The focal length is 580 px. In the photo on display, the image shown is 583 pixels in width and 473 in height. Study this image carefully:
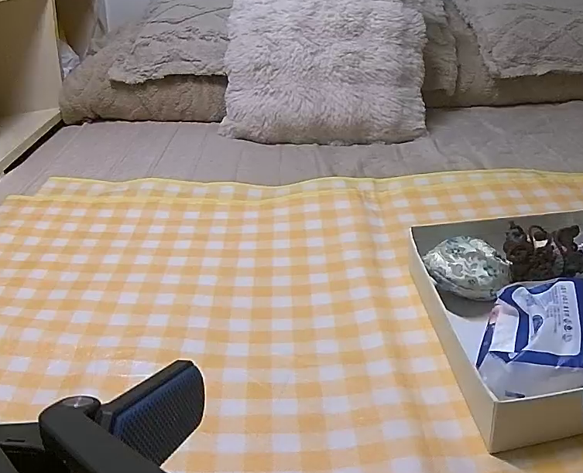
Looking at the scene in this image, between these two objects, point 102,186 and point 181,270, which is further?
point 102,186

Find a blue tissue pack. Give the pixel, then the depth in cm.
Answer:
[540,324], 39.1 cm

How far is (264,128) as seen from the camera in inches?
38.75

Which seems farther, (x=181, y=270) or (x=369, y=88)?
(x=369, y=88)

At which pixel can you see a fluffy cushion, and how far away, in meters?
(327, 46), 0.941 meters

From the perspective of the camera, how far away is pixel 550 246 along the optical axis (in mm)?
517

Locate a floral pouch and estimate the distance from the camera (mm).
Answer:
[466,267], 509 mm

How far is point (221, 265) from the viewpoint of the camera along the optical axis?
0.632m

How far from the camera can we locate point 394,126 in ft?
3.091

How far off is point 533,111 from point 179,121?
71.1cm

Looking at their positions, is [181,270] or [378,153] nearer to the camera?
[181,270]

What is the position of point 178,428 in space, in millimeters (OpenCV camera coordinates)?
(-27, 44, 127)

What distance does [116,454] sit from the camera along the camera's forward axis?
0.269ft

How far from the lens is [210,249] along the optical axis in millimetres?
666

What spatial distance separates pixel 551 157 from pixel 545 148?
37mm

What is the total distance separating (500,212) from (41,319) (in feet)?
1.806

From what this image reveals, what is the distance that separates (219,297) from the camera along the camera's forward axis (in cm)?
57.6

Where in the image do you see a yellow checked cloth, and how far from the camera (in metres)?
(162, 271), 0.617 metres

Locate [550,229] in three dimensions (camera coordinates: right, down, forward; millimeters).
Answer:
(281, -8, 585)

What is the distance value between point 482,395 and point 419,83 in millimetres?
726

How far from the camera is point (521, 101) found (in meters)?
1.115
